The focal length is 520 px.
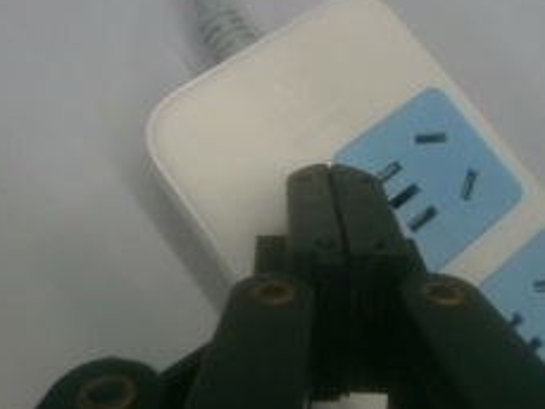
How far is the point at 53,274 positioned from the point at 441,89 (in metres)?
0.108

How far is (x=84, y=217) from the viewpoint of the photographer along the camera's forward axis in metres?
0.138

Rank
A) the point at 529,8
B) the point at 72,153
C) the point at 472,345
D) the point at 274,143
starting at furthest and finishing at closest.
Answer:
the point at 529,8 → the point at 72,153 → the point at 274,143 → the point at 472,345

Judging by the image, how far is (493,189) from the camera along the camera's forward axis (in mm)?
120

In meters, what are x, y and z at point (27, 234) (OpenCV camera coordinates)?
(-0.063, 0.008, 0.135)

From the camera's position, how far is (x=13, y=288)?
0.433ft

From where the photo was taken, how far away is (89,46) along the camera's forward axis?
0.148 meters

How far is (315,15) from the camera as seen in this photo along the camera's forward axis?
0.127m

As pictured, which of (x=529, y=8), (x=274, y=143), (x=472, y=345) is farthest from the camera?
(x=529, y=8)

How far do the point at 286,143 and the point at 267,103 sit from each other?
0.011 meters

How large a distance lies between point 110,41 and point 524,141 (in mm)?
129

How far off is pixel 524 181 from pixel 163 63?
0.103 meters

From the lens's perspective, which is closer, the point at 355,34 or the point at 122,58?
the point at 355,34

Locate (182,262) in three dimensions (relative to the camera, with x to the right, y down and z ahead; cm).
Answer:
(-2.4, 1.5, 13.8)

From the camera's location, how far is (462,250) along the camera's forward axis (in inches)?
4.57

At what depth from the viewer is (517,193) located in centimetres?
12.0

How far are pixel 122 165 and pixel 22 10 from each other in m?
0.056

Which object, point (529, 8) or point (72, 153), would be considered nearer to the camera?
point (72, 153)

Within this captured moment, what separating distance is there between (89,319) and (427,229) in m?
0.086

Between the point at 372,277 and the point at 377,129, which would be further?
the point at 377,129

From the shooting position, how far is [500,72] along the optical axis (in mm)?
163

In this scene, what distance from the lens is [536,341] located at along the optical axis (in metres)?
0.113

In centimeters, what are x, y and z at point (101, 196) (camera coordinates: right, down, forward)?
(-4.6, -0.2, 13.9)
